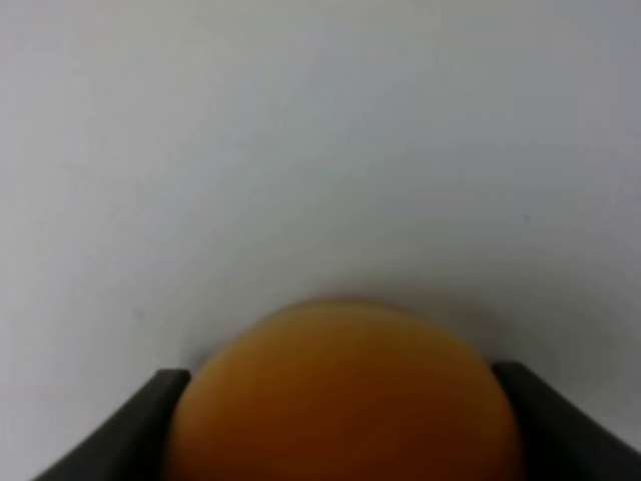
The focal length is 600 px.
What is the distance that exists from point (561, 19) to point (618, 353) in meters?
0.067

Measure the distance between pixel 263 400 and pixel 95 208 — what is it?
0.057m

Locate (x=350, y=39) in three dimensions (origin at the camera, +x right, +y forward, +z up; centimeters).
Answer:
(0.6, 11.6, 3.9)

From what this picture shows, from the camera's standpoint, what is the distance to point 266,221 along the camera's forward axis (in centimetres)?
12.2

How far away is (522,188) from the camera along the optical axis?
4.69 inches

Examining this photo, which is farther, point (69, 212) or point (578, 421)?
point (69, 212)

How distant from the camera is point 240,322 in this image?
12.6cm

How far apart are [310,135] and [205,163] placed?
22mm

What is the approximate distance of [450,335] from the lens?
0.391 feet

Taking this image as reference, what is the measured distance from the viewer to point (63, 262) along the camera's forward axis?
0.411 ft

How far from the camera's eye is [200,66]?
0.386ft

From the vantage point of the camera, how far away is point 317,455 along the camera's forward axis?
0.087 metres

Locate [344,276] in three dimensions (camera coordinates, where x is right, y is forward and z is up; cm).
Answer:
(0.5, 12.3, -0.6)

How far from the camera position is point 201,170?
0.397 feet

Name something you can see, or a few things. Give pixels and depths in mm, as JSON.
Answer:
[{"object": "fruit", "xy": [341, 401], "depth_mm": 91}]

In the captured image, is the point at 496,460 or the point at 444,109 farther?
the point at 444,109

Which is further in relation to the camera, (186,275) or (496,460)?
(186,275)

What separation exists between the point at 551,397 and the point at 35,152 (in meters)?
0.110
